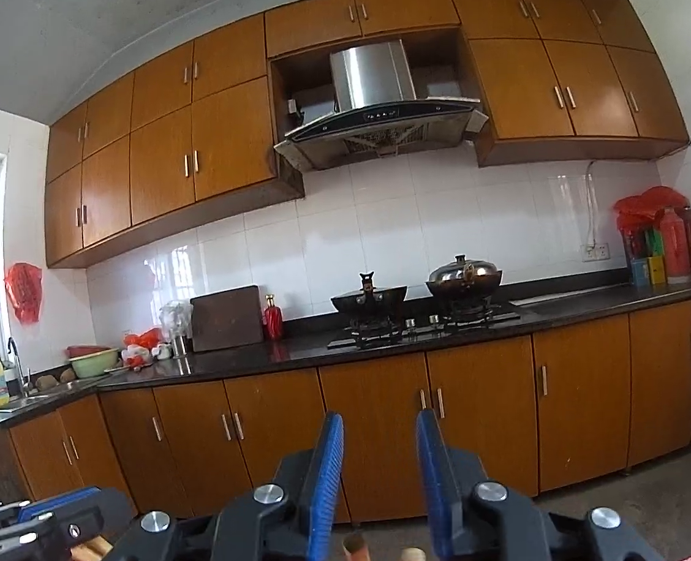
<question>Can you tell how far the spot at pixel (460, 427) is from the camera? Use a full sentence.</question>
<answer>Relative to the camera, the spot at pixel (460, 427) sits at a depth of 3.9 ft.</answer>
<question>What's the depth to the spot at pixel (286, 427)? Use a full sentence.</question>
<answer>The spot at pixel (286, 427) is at a depth of 4.3 ft.</answer>
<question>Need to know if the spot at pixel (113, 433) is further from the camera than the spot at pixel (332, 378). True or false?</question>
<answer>True.</answer>
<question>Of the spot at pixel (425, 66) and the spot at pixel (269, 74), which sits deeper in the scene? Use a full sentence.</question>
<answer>Ranking the spot at pixel (425, 66) and the spot at pixel (269, 74) by depth, the farther comes out as the spot at pixel (425, 66).</answer>
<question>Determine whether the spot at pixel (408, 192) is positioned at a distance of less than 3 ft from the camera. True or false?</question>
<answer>False.</answer>
